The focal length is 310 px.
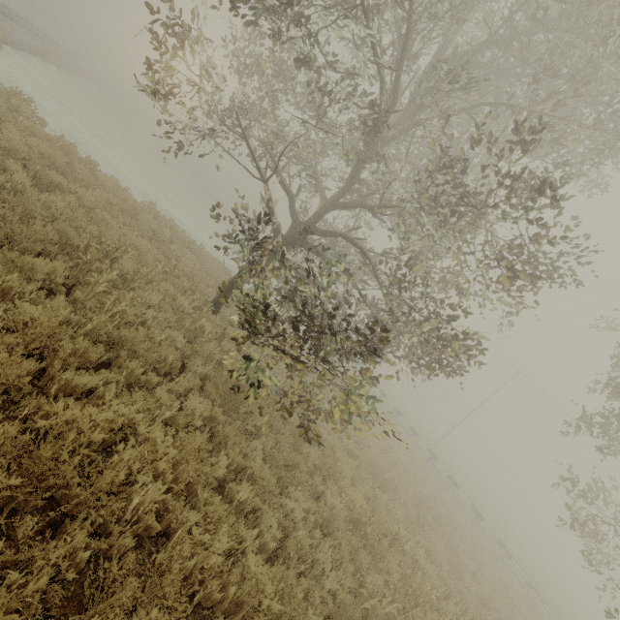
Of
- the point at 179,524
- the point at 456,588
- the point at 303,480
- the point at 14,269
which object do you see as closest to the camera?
the point at 179,524

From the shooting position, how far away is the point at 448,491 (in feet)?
60.6

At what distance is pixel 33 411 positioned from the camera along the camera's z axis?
11.1 ft

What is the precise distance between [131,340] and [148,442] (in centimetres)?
197

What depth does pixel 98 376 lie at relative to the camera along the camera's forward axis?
4.22 metres

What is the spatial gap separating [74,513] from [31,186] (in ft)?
25.8

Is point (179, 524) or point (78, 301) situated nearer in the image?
point (179, 524)

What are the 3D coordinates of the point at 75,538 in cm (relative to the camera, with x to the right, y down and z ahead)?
(-213, 207, 281)

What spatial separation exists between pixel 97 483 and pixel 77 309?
3474 millimetres

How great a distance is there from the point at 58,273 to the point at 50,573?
4.42 m

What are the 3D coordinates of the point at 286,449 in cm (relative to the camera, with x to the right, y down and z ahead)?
(-49, 291, 645)

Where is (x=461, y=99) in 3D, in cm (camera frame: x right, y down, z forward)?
(486, -675, 993)

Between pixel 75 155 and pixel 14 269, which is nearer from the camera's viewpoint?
pixel 14 269

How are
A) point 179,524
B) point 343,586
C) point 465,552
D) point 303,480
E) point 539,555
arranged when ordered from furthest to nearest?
1. point 539,555
2. point 465,552
3. point 303,480
4. point 343,586
5. point 179,524

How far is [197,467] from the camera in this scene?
14.3ft

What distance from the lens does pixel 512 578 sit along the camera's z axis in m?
15.4

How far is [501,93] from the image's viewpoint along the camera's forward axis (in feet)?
32.0

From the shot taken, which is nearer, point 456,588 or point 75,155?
point 456,588

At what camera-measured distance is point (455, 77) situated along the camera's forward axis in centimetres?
680

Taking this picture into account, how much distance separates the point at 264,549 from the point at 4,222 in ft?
22.6

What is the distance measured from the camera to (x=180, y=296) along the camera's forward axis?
8.14m

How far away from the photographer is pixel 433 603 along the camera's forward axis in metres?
6.73
